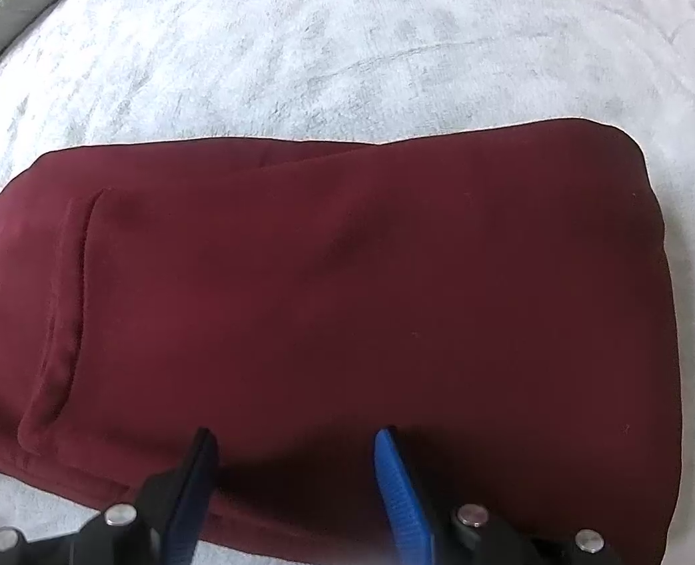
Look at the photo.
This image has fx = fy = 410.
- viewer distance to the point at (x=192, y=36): 28.4 cm
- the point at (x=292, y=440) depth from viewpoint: 13.1 cm
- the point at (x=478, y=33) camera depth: 20.0 cm
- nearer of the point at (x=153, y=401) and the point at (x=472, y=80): the point at (x=153, y=401)
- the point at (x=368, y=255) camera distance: 14.3 cm
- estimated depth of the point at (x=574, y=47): 18.2 cm
